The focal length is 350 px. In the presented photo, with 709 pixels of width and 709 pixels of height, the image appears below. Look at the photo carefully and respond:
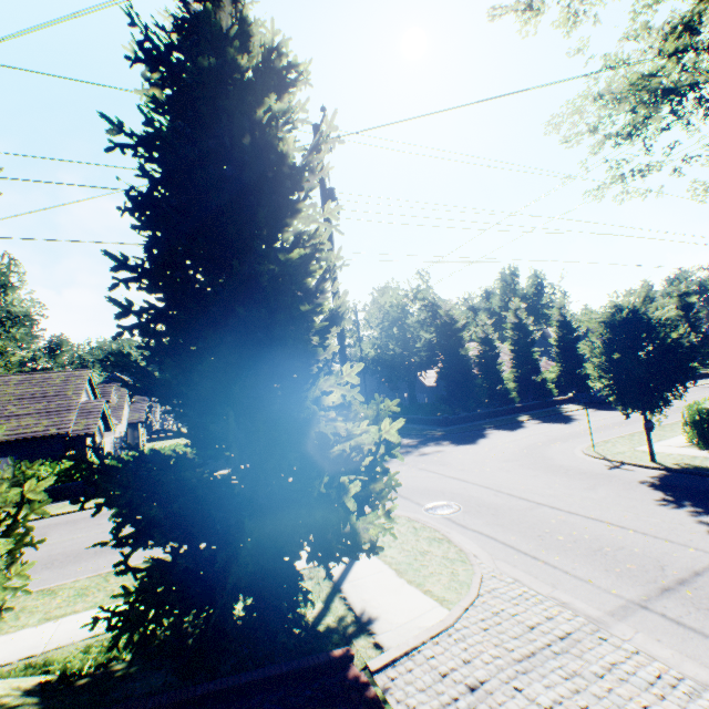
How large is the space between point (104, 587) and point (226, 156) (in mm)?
9845

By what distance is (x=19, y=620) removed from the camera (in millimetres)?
7355

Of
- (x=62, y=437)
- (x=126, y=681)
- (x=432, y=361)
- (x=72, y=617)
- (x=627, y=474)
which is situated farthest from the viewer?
(x=432, y=361)

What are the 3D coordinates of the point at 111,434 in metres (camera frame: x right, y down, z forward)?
(-22.44, 7.41, 32.72)

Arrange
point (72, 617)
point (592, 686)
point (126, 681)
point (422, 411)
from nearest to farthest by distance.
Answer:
1. point (592, 686)
2. point (126, 681)
3. point (72, 617)
4. point (422, 411)

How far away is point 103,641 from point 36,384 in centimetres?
2521

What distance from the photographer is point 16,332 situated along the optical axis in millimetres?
78250

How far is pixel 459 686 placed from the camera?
463 centimetres

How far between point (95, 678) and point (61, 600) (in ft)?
13.7

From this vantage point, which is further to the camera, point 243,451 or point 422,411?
point 422,411

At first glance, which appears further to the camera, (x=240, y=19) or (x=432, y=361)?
(x=432, y=361)

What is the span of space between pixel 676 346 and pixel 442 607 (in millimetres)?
11941

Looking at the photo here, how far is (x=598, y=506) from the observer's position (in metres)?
9.79

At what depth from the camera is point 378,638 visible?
221 inches

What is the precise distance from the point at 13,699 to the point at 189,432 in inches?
151

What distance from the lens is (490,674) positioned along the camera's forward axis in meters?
4.74

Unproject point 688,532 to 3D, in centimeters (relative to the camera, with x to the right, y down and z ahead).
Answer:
(741, 394, 786)

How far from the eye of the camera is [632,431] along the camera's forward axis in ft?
62.5

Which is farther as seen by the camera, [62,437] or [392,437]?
[62,437]

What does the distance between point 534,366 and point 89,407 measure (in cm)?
3628

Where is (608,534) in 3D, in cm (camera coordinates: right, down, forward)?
(587, 415, 818)

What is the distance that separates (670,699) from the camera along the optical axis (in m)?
4.12

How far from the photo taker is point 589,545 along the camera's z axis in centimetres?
779
